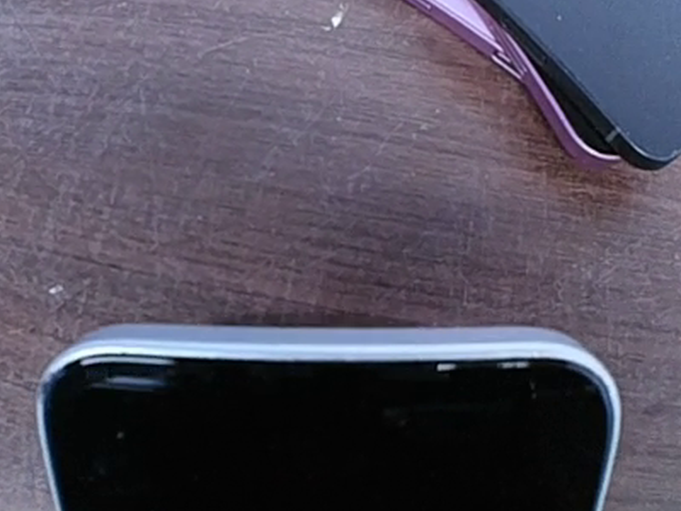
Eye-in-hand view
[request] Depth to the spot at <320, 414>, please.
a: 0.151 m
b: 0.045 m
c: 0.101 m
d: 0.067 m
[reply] d
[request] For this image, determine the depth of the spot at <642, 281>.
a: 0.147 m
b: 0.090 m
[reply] a
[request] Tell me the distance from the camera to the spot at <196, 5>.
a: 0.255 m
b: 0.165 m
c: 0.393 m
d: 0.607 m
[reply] b
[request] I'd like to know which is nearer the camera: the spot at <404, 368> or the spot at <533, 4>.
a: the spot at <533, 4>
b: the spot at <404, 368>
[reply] b
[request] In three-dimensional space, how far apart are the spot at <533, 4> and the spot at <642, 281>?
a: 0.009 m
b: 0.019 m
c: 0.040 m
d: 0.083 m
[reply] d
